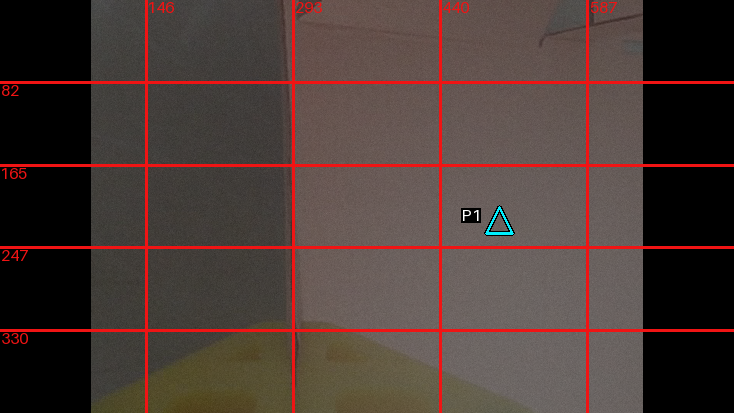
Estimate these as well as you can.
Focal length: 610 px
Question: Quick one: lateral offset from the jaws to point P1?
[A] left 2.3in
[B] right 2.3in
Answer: [B]

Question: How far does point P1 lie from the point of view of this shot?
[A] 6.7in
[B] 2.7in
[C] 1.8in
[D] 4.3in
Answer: [A]

